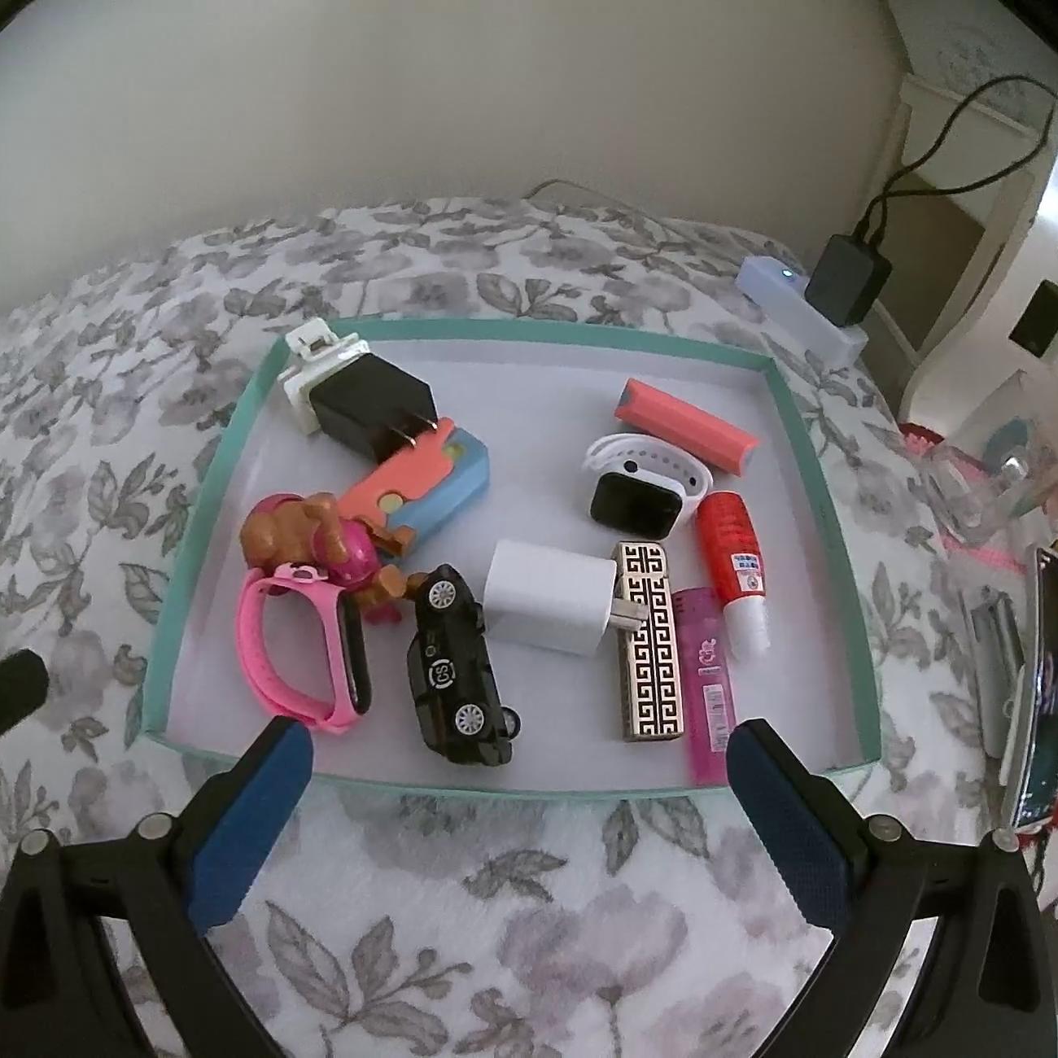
- The coral-and-blue case at x=426, y=481 remains still. In the picture, must the pink lighter at x=706, y=684 travel down or up to get to it?
- up
- When the coral bar is moved to the black plug adapter, does it go right or left in the photo?
- left
- On screen, must the patterned lighter at x=647, y=644 move down or up to reach the black plug adapter?
- up
- Compared with the brown-and-pink toy pup, is the coral bar on the right or the left in the picture?
- right
